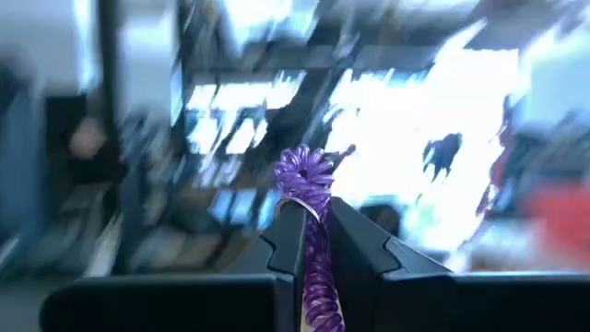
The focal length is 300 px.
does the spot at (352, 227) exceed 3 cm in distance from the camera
yes
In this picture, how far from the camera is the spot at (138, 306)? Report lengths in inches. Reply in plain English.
The spot at (138, 306) appears at a camera distance of 1.4 in.
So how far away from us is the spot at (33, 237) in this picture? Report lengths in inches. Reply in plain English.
From the viewpoint of this photo, the spot at (33, 237) is 26.5 in away.
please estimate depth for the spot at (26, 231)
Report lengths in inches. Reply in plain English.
Along the camera's viewing axis, the spot at (26, 231) is 26.5 in out.
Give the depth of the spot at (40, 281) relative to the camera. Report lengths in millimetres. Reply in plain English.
The distance between the lens and the spot at (40, 281) is 507 mm.
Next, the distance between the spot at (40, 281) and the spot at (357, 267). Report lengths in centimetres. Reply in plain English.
The spot at (40, 281) and the spot at (357, 267) are 64.9 cm apart.
